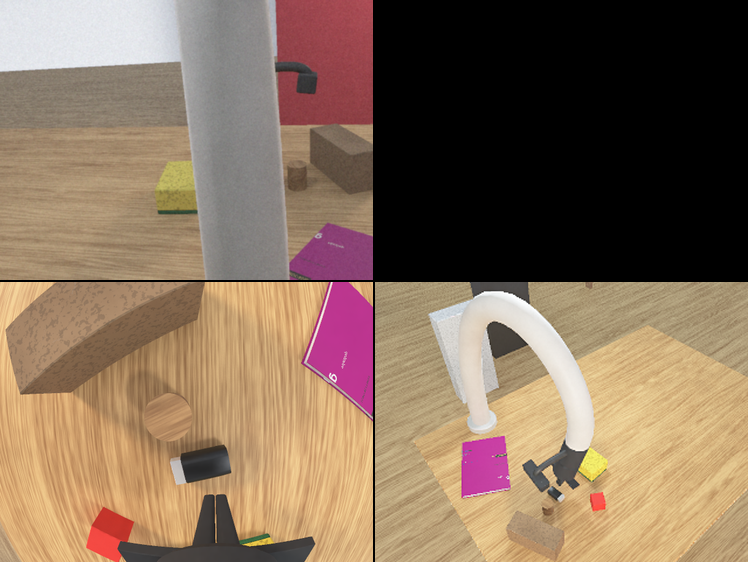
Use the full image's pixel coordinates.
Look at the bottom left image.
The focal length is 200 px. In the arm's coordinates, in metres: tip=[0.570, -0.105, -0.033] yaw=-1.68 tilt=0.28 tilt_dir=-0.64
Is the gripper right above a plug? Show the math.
Plug: at (200, 464)
Where the gripper would land: (208, 476)
Gap right in the image ≈ -0.007 m
Gap up in the image ≈ 0.018 m
Image right, in the arm's axes = (cos(yaw), sin(yaw)) = (cos(-1.68), sin(-1.68)) = (-0.109, -0.994)
Image up, in the arm's axes = (-sin(yaw), cos(yaw)) = (0.994, -0.109)
Move = gap right × image right + gap up × image up = -0.007 × (-0.109, -0.994) + 0.018 × (0.994, -0.109) = (0.019, 0.005) m
New position = tip + move = (0.570, -0.105) + (0.019, 0.005) = (0.589, -0.100) m
Distance to move = √(0.019² + 0.005²) = 0.01965 m
Lined up (within 0.02 m)? 0.01965 < 0.02, so yes
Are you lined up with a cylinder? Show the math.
Cylinder: at (168, 416)
Where the gripper would land: (208, 476)
Gap right in the image ≈ -0.026 m
Gap up in the image ≈ 0.056 m
Image right, in the arm's axes = (cos(yaw), sin(yaw)) = (cos(-1.68), sin(-1.68)) = (-0.109, -0.994)
Image up, in the arm's axes = (-sin(yaw), cos(yaw)) = (0.994, -0.109)
Move = gap right × image right + gap up × image up = -0.026 × (-0.109, -0.994) + 0.056 × (0.994, -0.109) = (0.058, 0.020) m
New position = tip + move = (0.570, -0.105) + (0.058, 0.020) = (0.628, -0.085) m
Distance to move = √(0.058² + 0.020²) = 0.061 m
Lined up (within 0.02 m)? 0.061 ≥ 0.02, so no
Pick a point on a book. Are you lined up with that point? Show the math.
Book: at (360, 356)
Where the gripper would land: (208, 476)
Gap right in the image ≈ 0.159 m
Gap up in the image ≈ 0.107 m
Image right, in the arm's axes = (cos(yaw), sin(yaw)) = (cos(-1.68), sin(-1.68)) = (-0.109, -0.994)
Image up, in the arm's axes = (-sin(yaw), cos(yaw)) = (0.994, -0.109)
Move = gap right × image right + gap up × image up = 0.159 × (-0.109, -0.994) + 0.107 × (0.994, -0.109) = (0.089, -0.170) m
New position = tip + move = (0.570, -0.105) + (0.089, -0.170) = (0.659, -0.275) m
Distance to move = √(0.089² + (-0.170)²) = 0.192 m
Lined up (within 0.02 m)? 0.192 ≥ 0.02, so no
